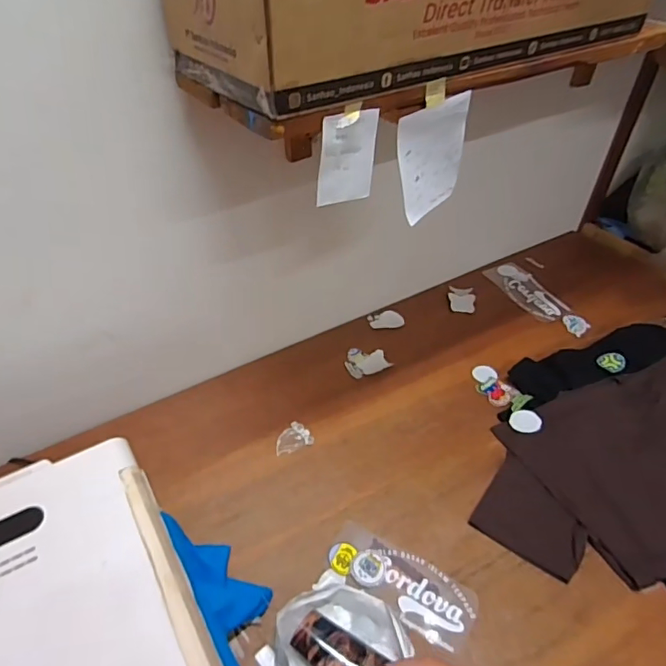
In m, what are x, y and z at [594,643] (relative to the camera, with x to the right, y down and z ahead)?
(0.396, 0.478, 0.787)

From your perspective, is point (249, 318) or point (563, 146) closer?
point (249, 318)

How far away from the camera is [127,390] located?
3.671ft

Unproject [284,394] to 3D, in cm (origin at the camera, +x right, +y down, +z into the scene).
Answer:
(-11.4, 14.0, 109.5)

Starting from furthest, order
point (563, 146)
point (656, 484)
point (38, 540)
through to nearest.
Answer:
1. point (563, 146)
2. point (656, 484)
3. point (38, 540)

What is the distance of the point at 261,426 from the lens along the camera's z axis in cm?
104.8

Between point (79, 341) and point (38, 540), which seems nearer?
point (38, 540)

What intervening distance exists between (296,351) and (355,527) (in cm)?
45.8

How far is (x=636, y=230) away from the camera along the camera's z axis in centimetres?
153.0

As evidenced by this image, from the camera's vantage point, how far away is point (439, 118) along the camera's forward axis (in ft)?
2.15

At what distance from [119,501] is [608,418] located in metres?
0.93

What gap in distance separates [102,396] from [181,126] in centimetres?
61.8

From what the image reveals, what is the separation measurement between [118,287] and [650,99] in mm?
1473

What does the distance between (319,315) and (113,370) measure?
53.1 centimetres

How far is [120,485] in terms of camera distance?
0.72 m

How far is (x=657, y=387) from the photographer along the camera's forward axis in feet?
3.56

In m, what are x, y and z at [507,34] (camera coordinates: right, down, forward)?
(0.210, -0.367, 0.641)

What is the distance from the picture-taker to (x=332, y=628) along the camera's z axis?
2.438 feet

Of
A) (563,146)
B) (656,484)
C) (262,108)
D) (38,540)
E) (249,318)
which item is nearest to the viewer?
(262,108)

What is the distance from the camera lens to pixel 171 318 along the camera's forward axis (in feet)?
3.72

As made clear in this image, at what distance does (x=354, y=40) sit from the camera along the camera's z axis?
524 mm

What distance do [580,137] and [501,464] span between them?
3.314ft

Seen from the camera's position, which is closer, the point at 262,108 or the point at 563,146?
the point at 262,108
